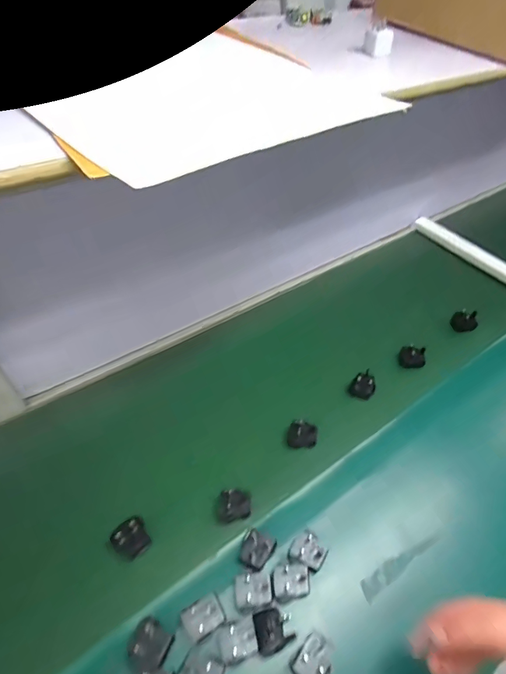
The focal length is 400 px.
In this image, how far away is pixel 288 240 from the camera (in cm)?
140.7

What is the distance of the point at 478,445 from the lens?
0.98m

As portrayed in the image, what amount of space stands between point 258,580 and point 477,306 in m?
0.88

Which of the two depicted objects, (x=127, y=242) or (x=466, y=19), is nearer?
(x=466, y=19)

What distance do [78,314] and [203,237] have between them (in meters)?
0.51

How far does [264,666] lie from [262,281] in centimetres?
117.4

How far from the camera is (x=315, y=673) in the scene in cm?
43.7

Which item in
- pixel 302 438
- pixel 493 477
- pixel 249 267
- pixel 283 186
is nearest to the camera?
pixel 302 438

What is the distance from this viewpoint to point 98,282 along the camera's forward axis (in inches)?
58.17

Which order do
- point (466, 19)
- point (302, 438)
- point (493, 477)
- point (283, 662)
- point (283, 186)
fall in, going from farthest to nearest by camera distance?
point (283, 186) > point (493, 477) > point (466, 19) > point (302, 438) > point (283, 662)

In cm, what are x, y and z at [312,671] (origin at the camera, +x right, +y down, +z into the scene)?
(7.1, 40.5, 43.9)

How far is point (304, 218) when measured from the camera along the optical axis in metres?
1.36

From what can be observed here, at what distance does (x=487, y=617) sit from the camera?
0.34 meters

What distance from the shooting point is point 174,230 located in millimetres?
1435

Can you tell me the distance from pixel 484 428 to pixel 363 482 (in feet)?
1.90

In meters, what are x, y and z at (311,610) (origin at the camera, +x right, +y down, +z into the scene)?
(0.081, 0.381, 0.513)

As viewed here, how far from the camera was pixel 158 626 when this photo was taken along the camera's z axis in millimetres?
489

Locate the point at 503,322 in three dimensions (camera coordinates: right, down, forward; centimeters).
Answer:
(65.2, -3.7, 98.5)

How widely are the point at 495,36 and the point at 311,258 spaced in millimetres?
769

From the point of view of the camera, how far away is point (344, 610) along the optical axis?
509 mm

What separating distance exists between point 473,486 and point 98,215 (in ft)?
4.58

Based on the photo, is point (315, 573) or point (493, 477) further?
point (493, 477)

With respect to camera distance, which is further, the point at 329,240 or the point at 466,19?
the point at 329,240
